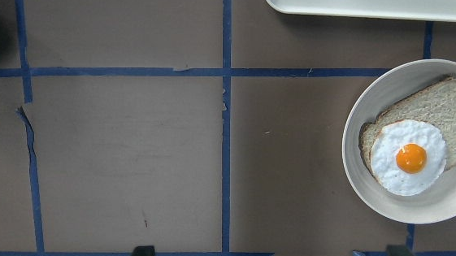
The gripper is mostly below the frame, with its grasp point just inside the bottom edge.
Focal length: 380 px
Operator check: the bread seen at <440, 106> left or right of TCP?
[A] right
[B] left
[A] right
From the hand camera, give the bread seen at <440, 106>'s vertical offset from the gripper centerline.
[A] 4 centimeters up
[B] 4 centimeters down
[A] 4 centimeters up
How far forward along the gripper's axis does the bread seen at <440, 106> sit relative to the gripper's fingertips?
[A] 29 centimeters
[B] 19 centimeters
[A] 29 centimeters
